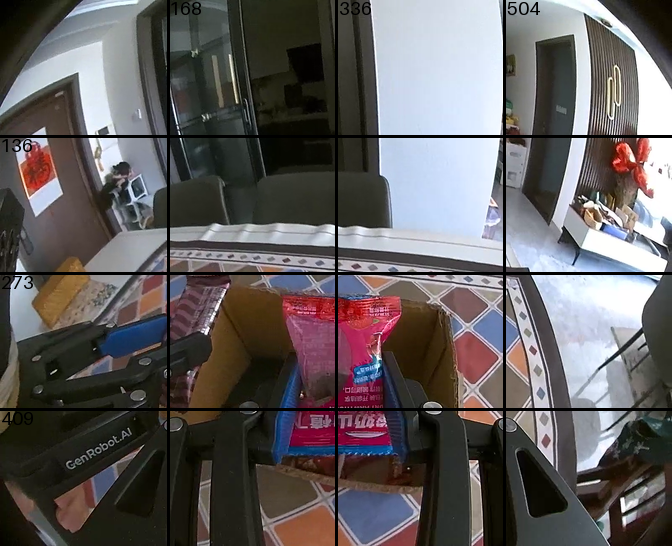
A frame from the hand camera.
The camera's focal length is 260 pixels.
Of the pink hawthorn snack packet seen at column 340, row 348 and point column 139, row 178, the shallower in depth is the pink hawthorn snack packet seen at column 340, row 348.
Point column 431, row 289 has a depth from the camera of 43.1 centimeters.
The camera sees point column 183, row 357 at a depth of 11.5 centimeters.
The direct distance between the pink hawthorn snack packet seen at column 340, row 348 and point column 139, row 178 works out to 228.4 centimeters.
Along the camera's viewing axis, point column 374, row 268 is 48.5 centimeters out.
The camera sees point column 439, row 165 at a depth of 109.5 centimeters.
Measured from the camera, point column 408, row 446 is 6.5 centimeters away.
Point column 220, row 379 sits 26.4 centimeters from the camera.
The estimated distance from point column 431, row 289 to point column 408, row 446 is 39.4 centimeters.
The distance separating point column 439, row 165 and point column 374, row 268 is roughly 93.2 centimeters.
